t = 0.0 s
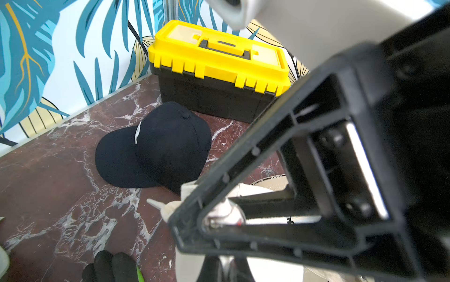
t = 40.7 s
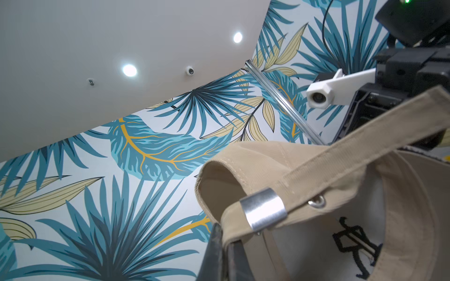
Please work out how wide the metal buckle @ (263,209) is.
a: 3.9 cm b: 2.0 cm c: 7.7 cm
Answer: b: 2.0 cm
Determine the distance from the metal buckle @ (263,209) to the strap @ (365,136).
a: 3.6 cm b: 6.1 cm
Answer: b: 6.1 cm
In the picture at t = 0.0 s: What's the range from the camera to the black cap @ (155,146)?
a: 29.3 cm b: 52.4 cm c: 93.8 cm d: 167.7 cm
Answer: a: 29.3 cm
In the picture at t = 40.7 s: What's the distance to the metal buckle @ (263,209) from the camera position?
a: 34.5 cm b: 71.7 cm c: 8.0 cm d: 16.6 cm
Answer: c: 8.0 cm
